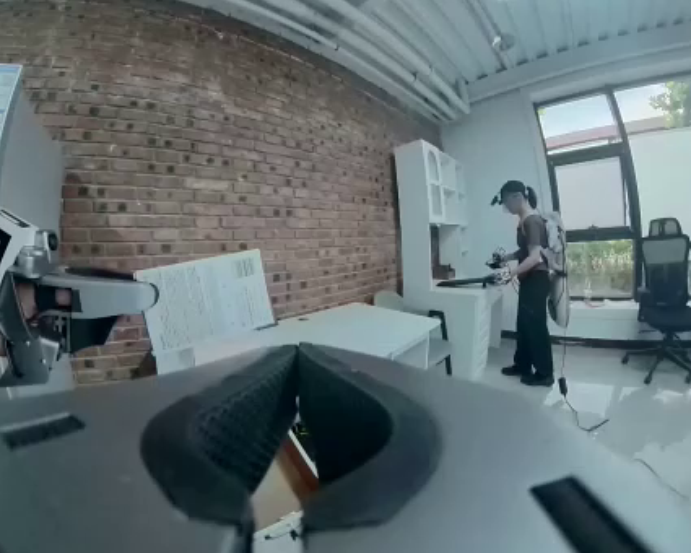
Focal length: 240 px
- Measure how far the spot at pixel x=477, y=370 and the spot at pixel x=506, y=278 are from each other. (Unit: meters) No need to be exact. Number only.
= 0.7
- Give the depth of the box seen at x=207, y=298 relative to the camera. (Unit: meters) No need to be exact. Number only.
= 0.2
- camera to the spot at pixel x=506, y=278 distance pls
(Unit: meters) No need to be exact. Number only.
= 1.6
